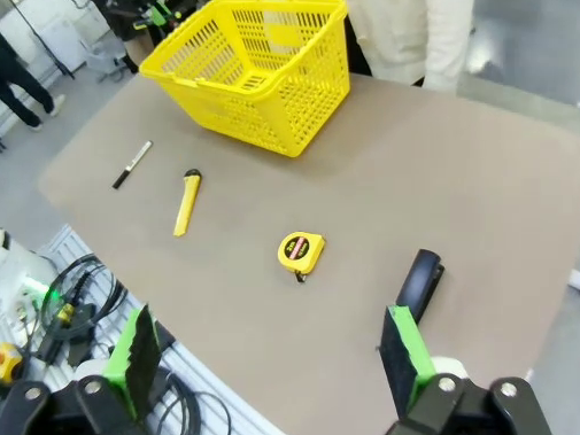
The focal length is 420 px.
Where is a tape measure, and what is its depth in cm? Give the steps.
Location: (299, 254)
Endpoints: (290, 271), (307, 233)
Size in the image = √((307 − 290)² + (271 − 233)²) = 42 px
Real size ≈ 5.8 cm
Depth = focal length × real size ÷ size in the image = 420 × 5.8 ÷ 42 = 58.0 cm
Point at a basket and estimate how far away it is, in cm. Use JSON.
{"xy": [255, 67], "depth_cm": 89.2}
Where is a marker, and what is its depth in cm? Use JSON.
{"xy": [130, 168], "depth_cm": 98.2}
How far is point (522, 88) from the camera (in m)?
1.65
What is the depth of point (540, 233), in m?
0.45
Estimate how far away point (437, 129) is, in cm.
63.1
